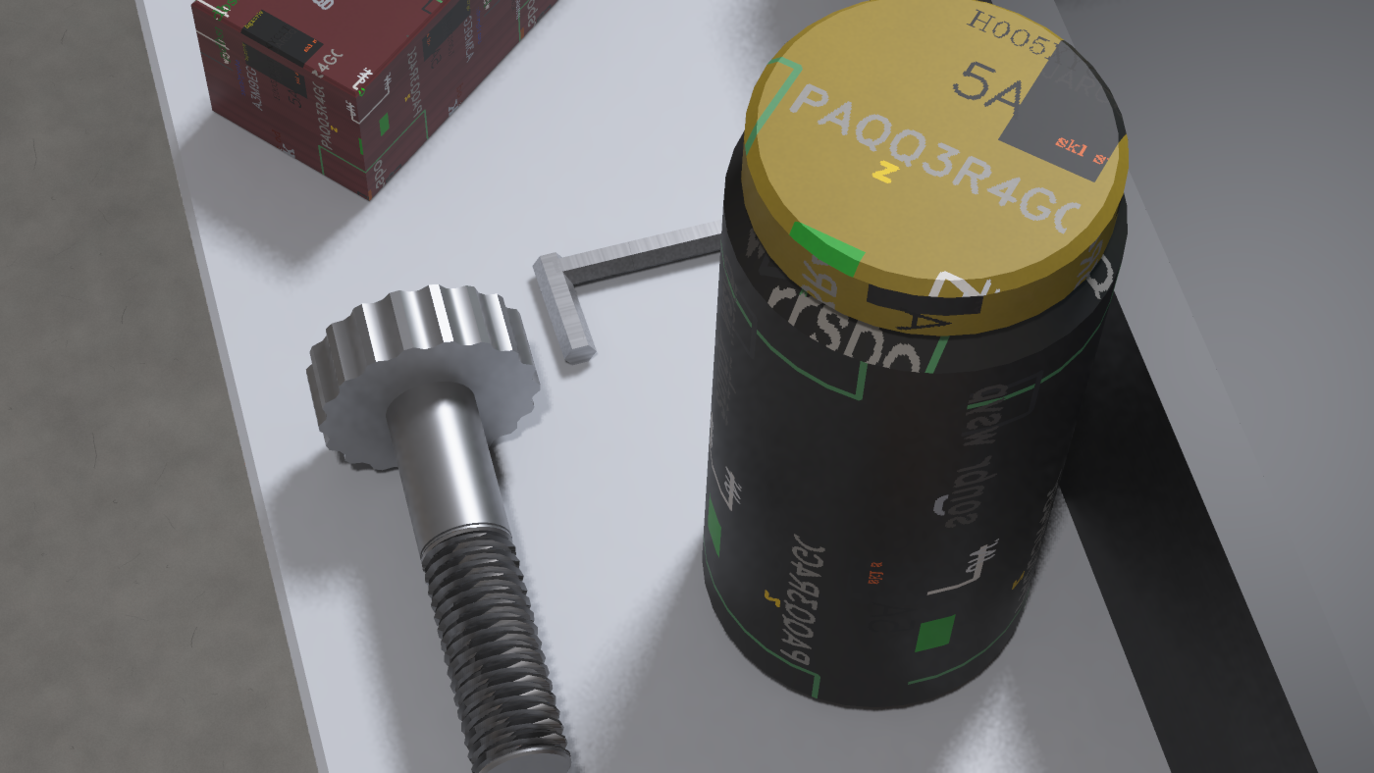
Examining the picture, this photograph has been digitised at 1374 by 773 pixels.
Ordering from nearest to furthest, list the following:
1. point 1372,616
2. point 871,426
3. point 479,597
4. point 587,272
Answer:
1. point 871,426
2. point 479,597
3. point 1372,616
4. point 587,272

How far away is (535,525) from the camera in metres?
0.57

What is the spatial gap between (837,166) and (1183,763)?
16.9 centimetres

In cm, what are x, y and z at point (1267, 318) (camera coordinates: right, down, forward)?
(13.3, -1.6, 59.7)

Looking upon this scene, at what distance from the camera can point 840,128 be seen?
0.43 m

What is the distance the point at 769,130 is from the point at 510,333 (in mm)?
129

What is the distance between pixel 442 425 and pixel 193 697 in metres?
0.76

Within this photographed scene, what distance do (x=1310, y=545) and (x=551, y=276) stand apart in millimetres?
180

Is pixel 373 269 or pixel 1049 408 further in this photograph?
pixel 373 269

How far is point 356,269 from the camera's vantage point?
602 mm

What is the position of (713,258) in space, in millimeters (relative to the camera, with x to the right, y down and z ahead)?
(6, -30, 606)

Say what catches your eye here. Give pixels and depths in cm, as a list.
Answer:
- jar (904, 339): 43.0 cm
- hex key (606, 265): 59.7 cm

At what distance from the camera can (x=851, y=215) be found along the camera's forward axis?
0.42 metres

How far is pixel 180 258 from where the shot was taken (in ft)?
4.61

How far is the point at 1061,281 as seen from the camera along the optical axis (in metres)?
0.42

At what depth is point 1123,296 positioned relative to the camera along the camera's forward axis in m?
0.51

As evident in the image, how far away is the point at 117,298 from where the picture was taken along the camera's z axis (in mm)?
1389

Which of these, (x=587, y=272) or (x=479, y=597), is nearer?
(x=479, y=597)
